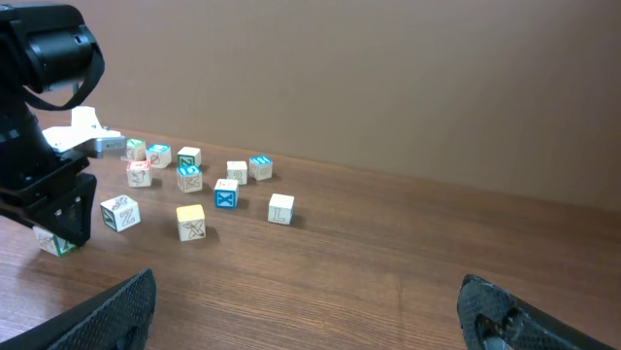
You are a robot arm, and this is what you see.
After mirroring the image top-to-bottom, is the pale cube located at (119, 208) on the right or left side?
left

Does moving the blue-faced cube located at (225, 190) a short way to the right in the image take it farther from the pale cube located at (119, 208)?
yes

